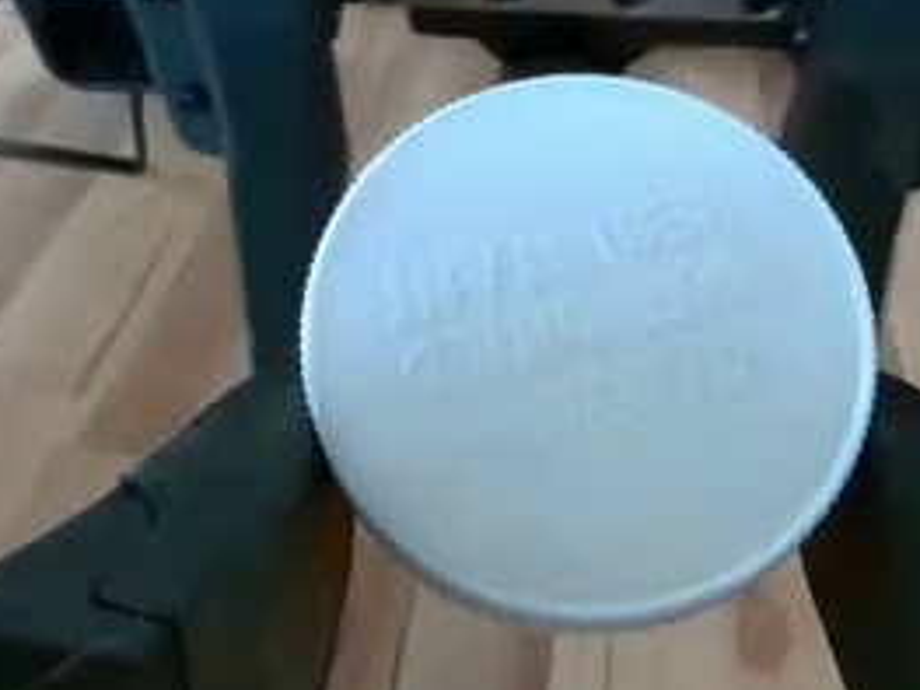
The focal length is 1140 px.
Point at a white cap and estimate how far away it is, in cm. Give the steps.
Position in the image: (592, 316)
Edge pixels: (302, 352), (876, 352)
Size in pixels = 876 - 302 = 574 px
Physical size ≈ 4.4 cm
Distance = focal length × physical size / size in pixels = 1140 × 4.4 / 574 = 8.7 cm
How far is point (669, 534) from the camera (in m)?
0.083
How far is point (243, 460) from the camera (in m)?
0.078
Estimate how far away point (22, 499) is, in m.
0.368
